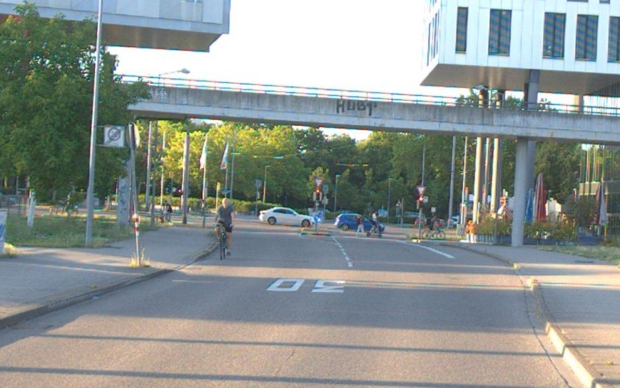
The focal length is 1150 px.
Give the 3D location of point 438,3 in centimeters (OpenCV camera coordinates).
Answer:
(799, -1128, 7141)

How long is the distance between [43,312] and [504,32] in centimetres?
5788

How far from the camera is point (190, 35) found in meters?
74.4

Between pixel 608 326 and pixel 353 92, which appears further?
pixel 353 92

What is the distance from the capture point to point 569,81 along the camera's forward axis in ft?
247

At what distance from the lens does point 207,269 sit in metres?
30.6

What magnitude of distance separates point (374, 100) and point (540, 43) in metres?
14.1

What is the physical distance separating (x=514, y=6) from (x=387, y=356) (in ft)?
199

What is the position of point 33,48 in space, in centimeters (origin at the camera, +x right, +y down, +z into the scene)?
(-983, -492, 4158)

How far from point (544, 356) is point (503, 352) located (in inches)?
22.1

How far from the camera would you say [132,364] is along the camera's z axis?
38.7 ft

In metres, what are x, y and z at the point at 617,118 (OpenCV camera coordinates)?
(16.00, -3.77, 59.30)

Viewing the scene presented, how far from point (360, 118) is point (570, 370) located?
47.8 m

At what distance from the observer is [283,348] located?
1329 centimetres

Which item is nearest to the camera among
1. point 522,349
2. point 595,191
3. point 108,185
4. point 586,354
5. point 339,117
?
point 586,354

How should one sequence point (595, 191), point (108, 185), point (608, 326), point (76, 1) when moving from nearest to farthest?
1. point (608, 326)
2. point (108, 185)
3. point (595, 191)
4. point (76, 1)

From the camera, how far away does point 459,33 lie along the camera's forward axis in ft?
252

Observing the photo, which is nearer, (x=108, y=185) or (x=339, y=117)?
(x=108, y=185)

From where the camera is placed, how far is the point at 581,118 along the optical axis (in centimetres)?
5929

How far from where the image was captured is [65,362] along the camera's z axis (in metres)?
11.9

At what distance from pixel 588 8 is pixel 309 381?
63.8 m

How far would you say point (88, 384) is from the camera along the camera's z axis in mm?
10398
